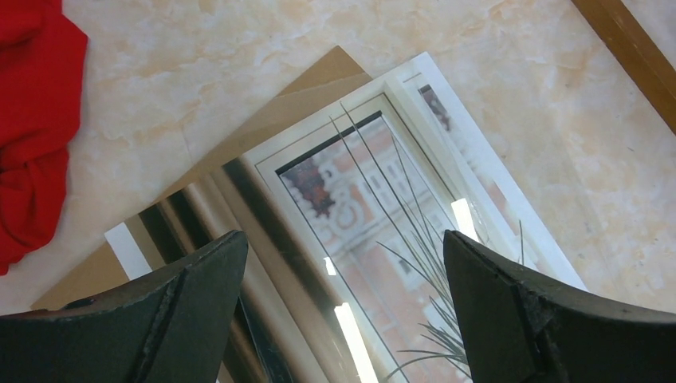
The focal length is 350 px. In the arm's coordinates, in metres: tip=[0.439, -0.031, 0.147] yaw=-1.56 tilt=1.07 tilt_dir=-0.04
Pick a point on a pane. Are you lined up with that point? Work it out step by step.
Pane: pixel (362, 195)
Where the gripper would land if it went straight down: (328, 247)
Offset right in the image ≈ 0.026 m
Offset up in the image ≈ 0.041 m
Image right, in the arm's axes = (cos(yaw), sin(yaw)) = (cos(-1.56), sin(-1.56)) = (0.011, -1.000)
Image up, in the arm's axes = (-sin(yaw), cos(yaw)) = (1.000, 0.011)
Move = offset right · image right + offset up · image up = 0.026 · (0.011, -1.000) + 0.041 · (1.000, 0.011) = (0.041, -0.026) m
Target = tip + move = (0.439, -0.031) + (0.041, -0.026) = (0.480, -0.057) m
Length of the move = √(0.041² + (-0.026)²) = 0.049 m
Lined up (within 0.02 m)? 0.049 ≥ 0.02, so no
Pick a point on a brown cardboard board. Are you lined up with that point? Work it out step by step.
Brown cardboard board: pixel (336, 75)
Where the gripper would land if it went straight down: (328, 247)
Offset right in the image ≈ 0.005 m
Offset up in the image ≈ 0.143 m
Image right, in the arm's axes = (cos(yaw), sin(yaw)) = (cos(-1.56), sin(-1.56)) = (0.011, -1.000)
Image up, in the arm's axes = (-sin(yaw), cos(yaw)) = (1.000, 0.011)
Move = offset right · image right + offset up · image up = 0.005 · (0.011, -1.000) + 0.143 · (1.000, 0.011) = (0.143, -0.003) m
Target = tip + move = (0.439, -0.031) + (0.143, -0.003) = (0.582, -0.034) m
Length of the move = √(0.143² + (-0.003)²) = 0.143 m
Lined up (within 0.02 m)? 0.143 ≥ 0.02, so no
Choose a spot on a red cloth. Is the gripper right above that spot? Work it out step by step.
Red cloth: pixel (43, 41)
Where the gripper would land if it went straight down: (328, 247)
Offset right in the image ≈ -0.206 m
Offset up in the image ≈ 0.139 m
Image right, in the arm's axes = (cos(yaw), sin(yaw)) = (cos(-1.56), sin(-1.56)) = (0.011, -1.000)
Image up, in the arm's axes = (-sin(yaw), cos(yaw)) = (1.000, 0.011)
Move = offset right · image right + offset up · image up = -0.206 · (0.011, -1.000) + 0.139 · (1.000, 0.011) = (0.137, 0.208) m
Target = tip + move = (0.439, -0.031) + (0.137, 0.208) = (0.576, 0.177) m
Length of the move = √(0.137² + 0.208²) = 0.249 m
Lined up (within 0.02 m)? 0.249 ≥ 0.02, so no
